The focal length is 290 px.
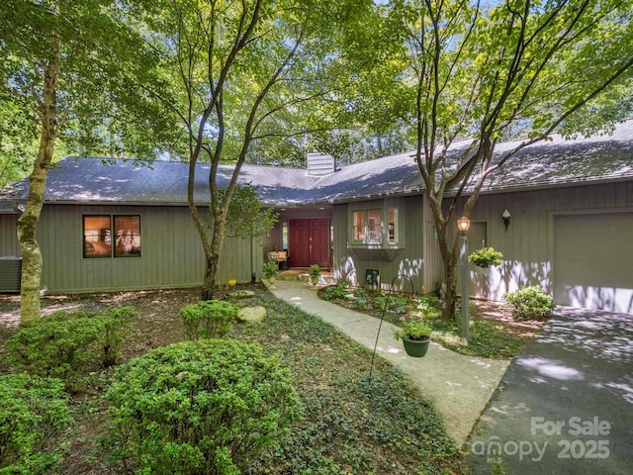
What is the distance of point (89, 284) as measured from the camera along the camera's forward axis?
783cm

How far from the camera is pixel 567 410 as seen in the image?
2.82m

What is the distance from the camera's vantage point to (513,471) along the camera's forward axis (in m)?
2.14

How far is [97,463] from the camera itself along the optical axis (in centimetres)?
191

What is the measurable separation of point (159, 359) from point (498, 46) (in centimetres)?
537

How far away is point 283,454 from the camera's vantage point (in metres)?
2.10

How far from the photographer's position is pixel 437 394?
123 inches

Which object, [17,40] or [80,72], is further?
[80,72]

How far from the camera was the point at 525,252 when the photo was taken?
261 inches

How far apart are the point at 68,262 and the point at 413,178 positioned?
30.9 ft

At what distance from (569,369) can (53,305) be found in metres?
9.41

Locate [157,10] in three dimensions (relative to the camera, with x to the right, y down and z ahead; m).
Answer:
(-2.70, -3.87, 4.97)

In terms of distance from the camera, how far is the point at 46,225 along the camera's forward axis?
7.50 meters

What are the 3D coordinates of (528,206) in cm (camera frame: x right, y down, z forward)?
(478, -70, 657)

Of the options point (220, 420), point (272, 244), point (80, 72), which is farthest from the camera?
point (272, 244)

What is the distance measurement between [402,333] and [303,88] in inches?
255

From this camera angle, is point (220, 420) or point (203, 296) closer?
point (220, 420)

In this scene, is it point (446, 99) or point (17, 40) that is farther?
point (446, 99)

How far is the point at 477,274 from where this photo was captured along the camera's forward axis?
733 centimetres

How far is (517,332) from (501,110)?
374cm

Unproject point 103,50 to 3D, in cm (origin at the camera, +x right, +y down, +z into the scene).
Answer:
(-333, -292, 456)

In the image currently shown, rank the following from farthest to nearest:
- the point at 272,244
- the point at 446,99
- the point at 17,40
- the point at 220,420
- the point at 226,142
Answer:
the point at 272,244 > the point at 226,142 > the point at 446,99 > the point at 17,40 > the point at 220,420

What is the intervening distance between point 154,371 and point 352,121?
625 cm
